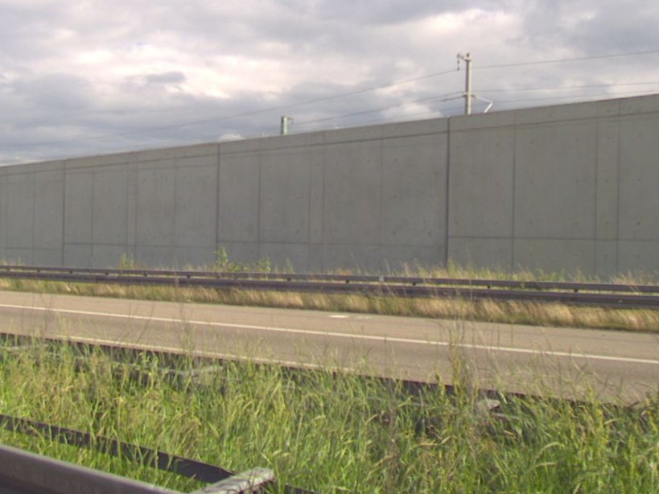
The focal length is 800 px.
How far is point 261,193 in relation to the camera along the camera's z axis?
31.0 meters

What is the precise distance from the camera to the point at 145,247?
3450 centimetres

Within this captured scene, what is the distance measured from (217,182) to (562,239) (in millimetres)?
13774

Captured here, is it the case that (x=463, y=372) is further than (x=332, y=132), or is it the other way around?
(x=332, y=132)

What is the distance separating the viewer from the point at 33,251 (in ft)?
128

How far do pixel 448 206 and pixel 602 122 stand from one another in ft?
17.0

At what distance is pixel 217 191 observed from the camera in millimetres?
32229

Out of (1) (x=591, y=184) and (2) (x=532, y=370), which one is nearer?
(2) (x=532, y=370)

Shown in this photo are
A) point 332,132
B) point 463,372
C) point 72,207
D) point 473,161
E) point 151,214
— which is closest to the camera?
point 463,372

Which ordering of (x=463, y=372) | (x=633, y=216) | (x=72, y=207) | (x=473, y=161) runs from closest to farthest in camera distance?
(x=463, y=372)
(x=633, y=216)
(x=473, y=161)
(x=72, y=207)

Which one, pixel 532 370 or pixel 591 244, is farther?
pixel 591 244

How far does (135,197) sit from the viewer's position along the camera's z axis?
34.8 meters

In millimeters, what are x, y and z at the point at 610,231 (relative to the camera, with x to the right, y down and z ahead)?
(7859, -452, 24059)

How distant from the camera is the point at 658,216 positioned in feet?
76.7

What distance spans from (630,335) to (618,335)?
8.4 inches

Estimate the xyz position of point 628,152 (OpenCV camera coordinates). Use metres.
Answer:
(8.26, -2.59, 23.79)

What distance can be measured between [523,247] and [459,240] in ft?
6.78

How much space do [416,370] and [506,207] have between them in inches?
628

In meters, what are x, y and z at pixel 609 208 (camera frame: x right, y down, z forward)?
(7.86, -1.07, 24.06)

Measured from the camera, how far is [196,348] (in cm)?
1242

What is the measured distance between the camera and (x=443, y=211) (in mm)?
26800

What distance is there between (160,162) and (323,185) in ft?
28.0

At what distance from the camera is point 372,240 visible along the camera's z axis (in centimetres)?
2830
